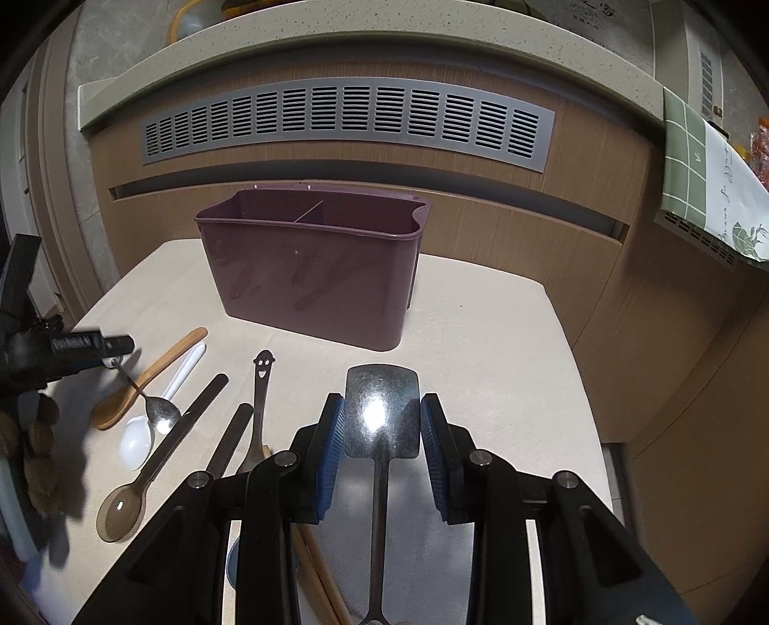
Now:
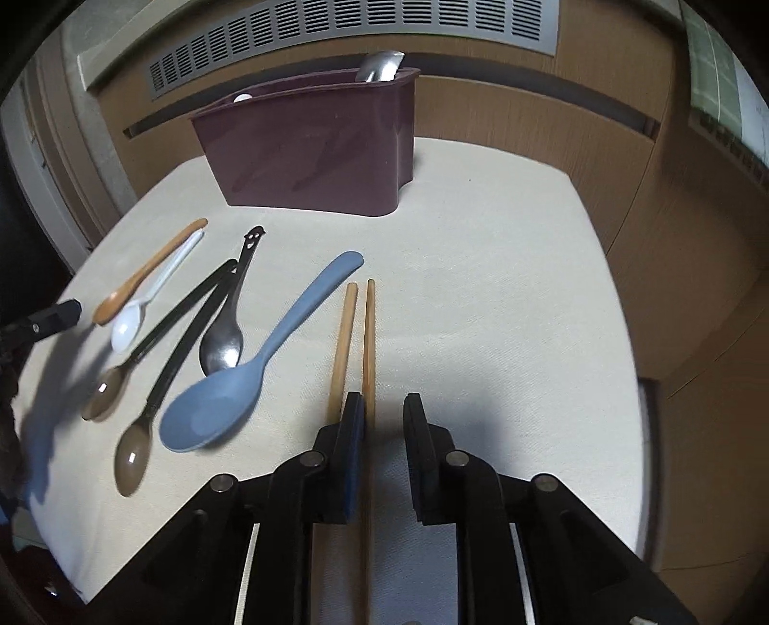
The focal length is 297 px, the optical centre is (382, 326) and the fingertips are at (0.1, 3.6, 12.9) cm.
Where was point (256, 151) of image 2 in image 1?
[261, 265]
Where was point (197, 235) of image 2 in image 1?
[199, 348]
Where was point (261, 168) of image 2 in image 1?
[262, 280]
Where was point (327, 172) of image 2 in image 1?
[331, 296]
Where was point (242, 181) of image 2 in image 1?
[240, 287]
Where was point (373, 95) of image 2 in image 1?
[390, 245]
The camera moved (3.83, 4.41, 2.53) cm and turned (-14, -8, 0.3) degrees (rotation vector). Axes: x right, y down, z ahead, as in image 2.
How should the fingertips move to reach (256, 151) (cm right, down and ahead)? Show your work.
Match in image 1: (261, 265)
Lens distortion: too large to triangulate
Estimated depth ≈ 18.9 cm
Right of the camera ≈ -9.9 cm
Down from the camera ≈ -13.7 cm
From the fingertips = (right, down, depth) − fingertips = (-9.9, -13.7, 18.9) − (0.1, 3.6, 12.9) = (-10.0, -17.3, 6.0) cm
Between the fingers? no
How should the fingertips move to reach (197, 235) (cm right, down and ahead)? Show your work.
Match in image 1: (199, 348)
Lens distortion: too large to triangulate
Estimated depth ≈ 22.2 cm
Right of the camera ≈ -16.7 cm
Down from the camera ≈ -8.2 cm
From the fingertips = (right, down, depth) − fingertips = (-16.7, -8.2, 22.2) − (0.1, 3.6, 12.9) = (-16.8, -11.8, 9.3) cm
Between the fingers? no
